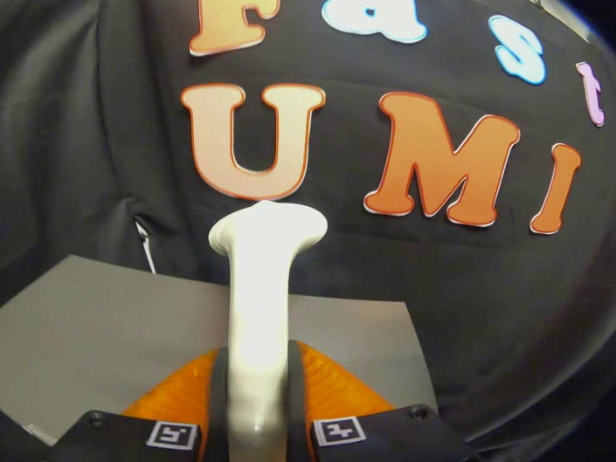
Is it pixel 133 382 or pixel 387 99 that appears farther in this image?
pixel 387 99

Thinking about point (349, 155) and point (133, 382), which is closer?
point (133, 382)

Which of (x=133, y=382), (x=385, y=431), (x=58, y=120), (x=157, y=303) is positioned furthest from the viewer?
(x=58, y=120)

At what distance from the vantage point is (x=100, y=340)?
229mm

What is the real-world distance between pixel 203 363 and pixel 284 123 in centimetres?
63.4

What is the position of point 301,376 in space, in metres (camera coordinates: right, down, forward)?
(0.000, 0.070, 0.107)

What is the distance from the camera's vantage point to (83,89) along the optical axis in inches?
20.53

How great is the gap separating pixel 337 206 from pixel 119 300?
54.5 centimetres

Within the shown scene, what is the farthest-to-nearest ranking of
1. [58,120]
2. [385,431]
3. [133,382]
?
1. [58,120]
2. [133,382]
3. [385,431]

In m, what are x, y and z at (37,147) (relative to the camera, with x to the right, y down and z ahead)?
(-0.641, -0.246, 0.428)

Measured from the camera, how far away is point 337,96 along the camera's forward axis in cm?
58.4

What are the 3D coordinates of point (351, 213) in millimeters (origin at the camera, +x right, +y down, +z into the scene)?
(110, -50, 710)

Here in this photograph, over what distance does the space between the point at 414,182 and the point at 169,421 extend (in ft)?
2.221

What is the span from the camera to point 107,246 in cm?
72.2

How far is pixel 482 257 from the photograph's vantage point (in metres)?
0.681

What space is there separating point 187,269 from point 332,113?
747mm

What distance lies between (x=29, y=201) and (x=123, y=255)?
0.390 metres

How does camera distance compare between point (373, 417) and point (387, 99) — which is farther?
point (387, 99)

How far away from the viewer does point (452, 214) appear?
65.3 centimetres

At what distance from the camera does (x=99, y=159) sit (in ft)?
2.126

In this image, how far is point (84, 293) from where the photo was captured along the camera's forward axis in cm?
29.2

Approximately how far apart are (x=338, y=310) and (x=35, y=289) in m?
0.440

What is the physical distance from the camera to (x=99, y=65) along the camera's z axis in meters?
0.542
